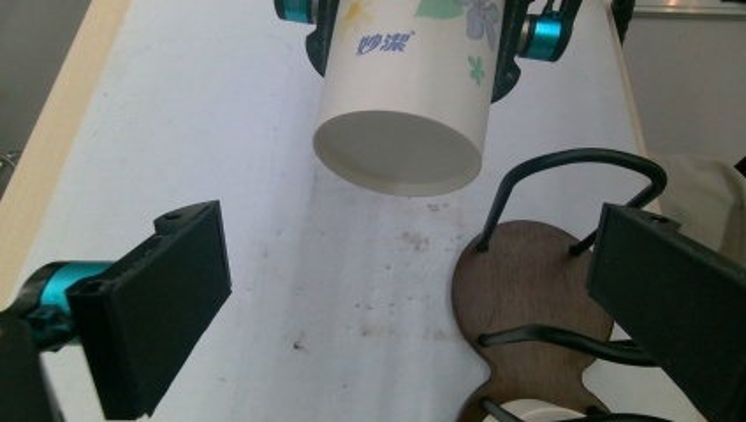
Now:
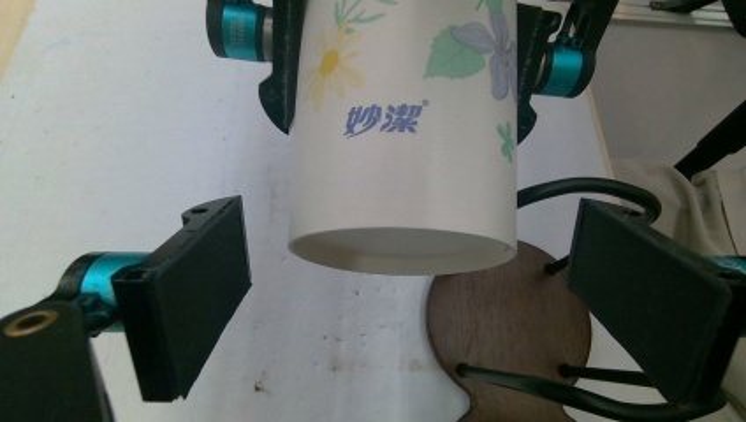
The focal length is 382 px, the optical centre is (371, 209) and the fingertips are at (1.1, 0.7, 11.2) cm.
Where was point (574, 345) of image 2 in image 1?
[596, 325]
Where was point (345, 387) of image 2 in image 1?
[374, 351]
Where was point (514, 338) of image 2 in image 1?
[535, 314]
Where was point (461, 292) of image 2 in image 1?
[486, 269]
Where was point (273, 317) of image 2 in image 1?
[312, 285]
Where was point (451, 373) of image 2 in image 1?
[473, 343]
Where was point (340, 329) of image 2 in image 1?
[371, 299]
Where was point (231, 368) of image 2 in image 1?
[273, 327]
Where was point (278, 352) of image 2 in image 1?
[315, 316]
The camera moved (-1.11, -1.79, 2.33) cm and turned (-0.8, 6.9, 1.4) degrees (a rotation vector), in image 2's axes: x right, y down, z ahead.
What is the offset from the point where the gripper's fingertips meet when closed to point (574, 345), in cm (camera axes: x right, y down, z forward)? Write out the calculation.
In image 1: (596, 325)
Lens distortion: small
With the camera's turn undone = (596, 325) rotated by (0.8, -6.9, -1.4) degrees = (540, 308)
Disparity in y = 308 - 345 = -37 px
Pixels from centre = 308 - 209 = 99 px
Depth = (focal length · move down - pixels from centre · move ahead) / disparity = (382 · (-1.79) - 99 · 2.33) / (-37) = (-683.78 - 230.67) / (-37) = -914.45 / (-37) = 24.7 cm
Right of the camera ≈ 13.3 cm
Down from the camera ≈ 8.9 cm
From the fingertips = (right, down, depth) - fingertips = (13.3, 8.9, 24.7) - (1.1, 0.7, 11.2) = (12.2, 8.2, 13.5) cm
Between the fingers? no
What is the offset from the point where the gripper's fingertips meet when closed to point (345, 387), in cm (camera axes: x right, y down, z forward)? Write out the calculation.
In image 1: (374, 351)
Lens distortion: small
With the camera's turn undone = (374, 351) rotated by (0.8, -6.9, -1.4) degrees = (331, 346)
Disparity in y = 346 - 387 = -41 px
Pixels from centre = 346 - 209 = 137 px
Depth = (focal length · move down - pixels from centre · move ahead) / disparity = (382 · (-1.79) - 137 · 2.33) / (-41) = (-683.78 - 319.21) / (-41) = -1002.99 / (-41) = 24.5 cm
Right of the camera = (x - centre x) · depth / focal length = (345 - 371) · 24.5 / 382 = -1.7 cm
Down from the camera = (y - centre y) · depth / focal length = (387 - 209) · 24.5 / 382 = 11.4 cm
From the fingertips = (right, down, depth) - fingertips = (-1.7, 11.4, 24.5) - (1.1, 0.7, 11.2) = (-2.8, 10.7, 13.3) cm
Between the fingers? no
